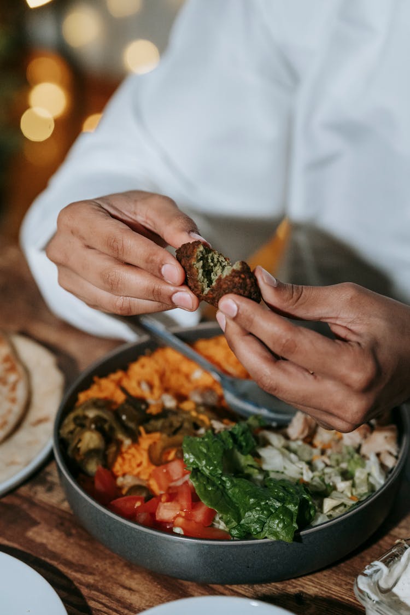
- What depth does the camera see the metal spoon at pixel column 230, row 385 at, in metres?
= 0.583
